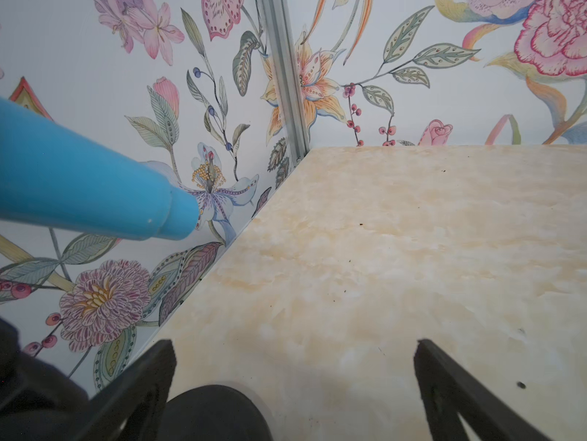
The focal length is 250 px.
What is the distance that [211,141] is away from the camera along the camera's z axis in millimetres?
369

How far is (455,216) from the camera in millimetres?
297

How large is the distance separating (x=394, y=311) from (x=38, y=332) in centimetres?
32.2

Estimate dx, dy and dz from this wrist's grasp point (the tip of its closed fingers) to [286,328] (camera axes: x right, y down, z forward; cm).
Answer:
(-0.7, 4.5, 13.5)

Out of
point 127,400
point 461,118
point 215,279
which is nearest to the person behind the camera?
point 127,400

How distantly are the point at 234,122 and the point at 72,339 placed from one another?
1.077ft

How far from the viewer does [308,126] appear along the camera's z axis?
55.6 cm

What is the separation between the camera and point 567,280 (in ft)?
0.694

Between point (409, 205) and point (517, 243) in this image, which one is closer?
point (517, 243)

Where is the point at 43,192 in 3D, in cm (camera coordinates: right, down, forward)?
(-7.5, -0.8, 7.4)

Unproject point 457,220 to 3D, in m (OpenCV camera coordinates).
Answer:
(0.195, -0.001, 0.292)

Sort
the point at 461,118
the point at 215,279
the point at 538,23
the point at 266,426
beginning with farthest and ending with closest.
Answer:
the point at 461,118 > the point at 538,23 > the point at 215,279 > the point at 266,426

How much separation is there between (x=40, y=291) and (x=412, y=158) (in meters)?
0.505

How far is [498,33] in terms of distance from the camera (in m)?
0.349

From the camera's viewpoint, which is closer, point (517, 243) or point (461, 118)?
point (517, 243)

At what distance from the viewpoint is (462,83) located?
1.309ft

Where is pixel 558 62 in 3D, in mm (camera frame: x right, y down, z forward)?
(374, -209, 341)

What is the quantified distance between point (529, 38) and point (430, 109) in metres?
0.141

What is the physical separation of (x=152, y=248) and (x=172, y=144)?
0.414 ft

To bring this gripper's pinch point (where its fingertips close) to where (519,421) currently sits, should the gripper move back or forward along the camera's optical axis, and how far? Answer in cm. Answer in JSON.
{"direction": "back", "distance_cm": 3.6}

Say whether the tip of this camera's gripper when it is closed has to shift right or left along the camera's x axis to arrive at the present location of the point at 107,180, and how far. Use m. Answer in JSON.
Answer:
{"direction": "left", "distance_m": 0.067}

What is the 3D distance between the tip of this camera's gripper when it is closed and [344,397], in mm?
117

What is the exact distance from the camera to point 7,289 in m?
0.205

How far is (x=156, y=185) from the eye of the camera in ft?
0.346

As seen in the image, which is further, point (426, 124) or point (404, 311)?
point (426, 124)

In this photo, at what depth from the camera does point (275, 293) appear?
0.869ft

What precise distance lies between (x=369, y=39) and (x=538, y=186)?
32.7 cm
